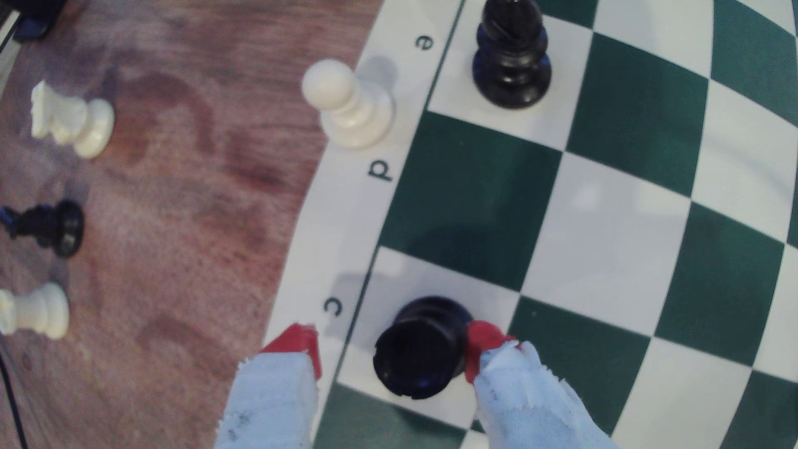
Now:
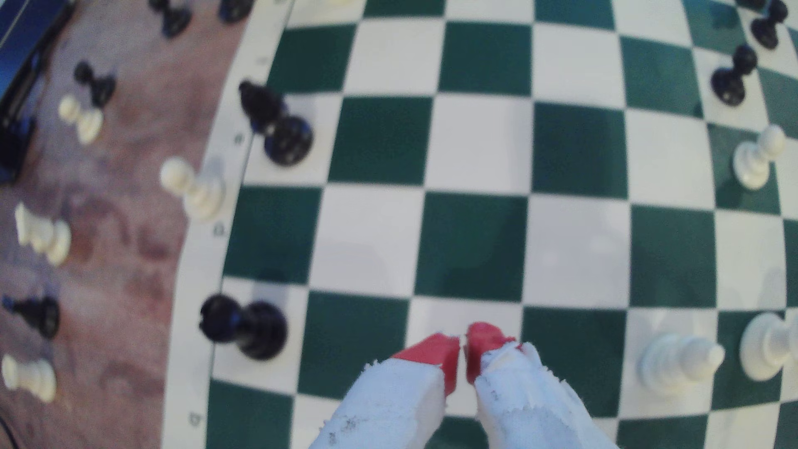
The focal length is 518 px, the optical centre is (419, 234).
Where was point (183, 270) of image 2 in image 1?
[304, 216]
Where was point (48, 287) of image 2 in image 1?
[71, 186]
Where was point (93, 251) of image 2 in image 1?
[147, 150]
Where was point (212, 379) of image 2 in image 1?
[335, 382]
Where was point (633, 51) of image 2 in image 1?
out of view
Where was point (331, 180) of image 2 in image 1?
[572, 148]
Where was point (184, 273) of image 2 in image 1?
[306, 221]
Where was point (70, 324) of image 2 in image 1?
[99, 244]
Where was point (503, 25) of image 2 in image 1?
[772, 25]
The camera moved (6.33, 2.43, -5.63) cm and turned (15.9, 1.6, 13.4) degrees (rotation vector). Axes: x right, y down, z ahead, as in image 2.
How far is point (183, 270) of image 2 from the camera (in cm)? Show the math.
Same point in image 1: (304, 216)
Lens distortion: too large to triangulate
Depth ≈ 18.2 cm
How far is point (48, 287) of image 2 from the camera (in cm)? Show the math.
Same point in image 1: (71, 186)
Lens distortion: too large to triangulate
Depth ≈ 19.5 cm
